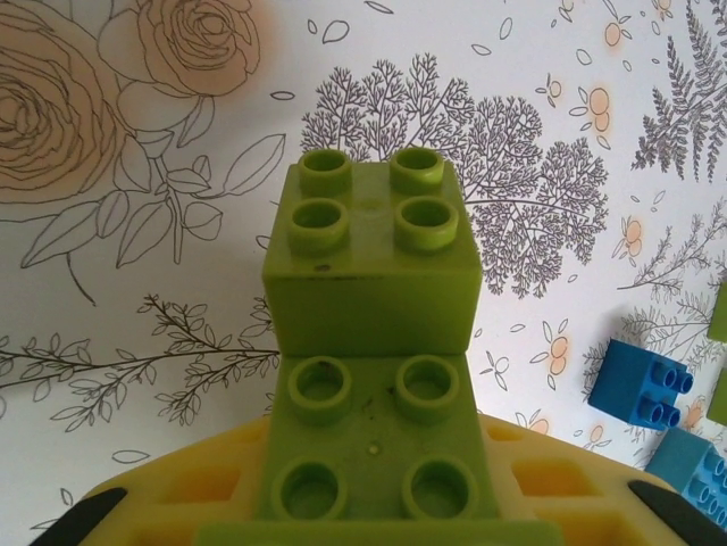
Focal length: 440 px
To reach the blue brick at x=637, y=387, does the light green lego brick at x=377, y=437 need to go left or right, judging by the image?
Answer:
right
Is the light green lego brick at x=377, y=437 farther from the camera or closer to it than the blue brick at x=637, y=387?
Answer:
closer
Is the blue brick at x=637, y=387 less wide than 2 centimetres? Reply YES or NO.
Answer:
NO
